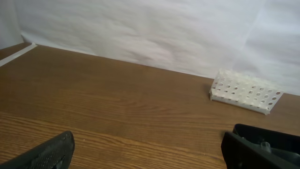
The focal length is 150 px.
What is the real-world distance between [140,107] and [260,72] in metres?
0.528

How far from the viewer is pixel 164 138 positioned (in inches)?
12.78

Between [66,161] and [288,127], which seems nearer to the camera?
[66,161]

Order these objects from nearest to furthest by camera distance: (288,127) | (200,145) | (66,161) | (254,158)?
(254,158) < (66,161) < (200,145) < (288,127)

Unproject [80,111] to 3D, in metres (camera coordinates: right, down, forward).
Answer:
(-0.155, 0.061, 0.356)

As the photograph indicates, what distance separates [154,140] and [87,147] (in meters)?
0.132

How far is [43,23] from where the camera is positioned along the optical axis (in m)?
0.603

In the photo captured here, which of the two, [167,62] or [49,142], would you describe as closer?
[49,142]

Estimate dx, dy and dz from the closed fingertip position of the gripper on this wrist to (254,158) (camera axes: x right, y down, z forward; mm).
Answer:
(47, -4, -31)

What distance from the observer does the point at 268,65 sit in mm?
588

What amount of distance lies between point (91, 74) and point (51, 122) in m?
0.229

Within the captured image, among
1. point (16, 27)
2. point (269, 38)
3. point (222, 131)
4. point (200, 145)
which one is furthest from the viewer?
point (16, 27)

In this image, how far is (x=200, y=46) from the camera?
0.584 m

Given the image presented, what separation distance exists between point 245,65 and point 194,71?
195mm

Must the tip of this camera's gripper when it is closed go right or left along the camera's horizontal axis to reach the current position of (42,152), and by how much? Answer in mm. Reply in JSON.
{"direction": "left", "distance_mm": 50}

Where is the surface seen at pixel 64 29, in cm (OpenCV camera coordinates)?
(-32.7, -22.3, 60.1)

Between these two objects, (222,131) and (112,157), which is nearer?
(112,157)

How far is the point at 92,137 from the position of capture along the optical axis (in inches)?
11.72

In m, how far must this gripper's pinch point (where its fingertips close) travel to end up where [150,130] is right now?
0.251

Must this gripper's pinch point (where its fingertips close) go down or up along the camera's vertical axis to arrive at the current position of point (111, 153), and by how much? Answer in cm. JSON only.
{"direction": "down", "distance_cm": 8.9}

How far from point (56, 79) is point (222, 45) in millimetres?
583

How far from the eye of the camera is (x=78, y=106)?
1.204 ft

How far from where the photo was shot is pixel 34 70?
0.473 meters

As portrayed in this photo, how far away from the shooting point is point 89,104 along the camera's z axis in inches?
14.90

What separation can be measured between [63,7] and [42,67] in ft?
0.798

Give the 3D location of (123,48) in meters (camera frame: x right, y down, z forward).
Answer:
(-0.096, -0.149, 0.618)

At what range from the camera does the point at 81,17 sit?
569 millimetres
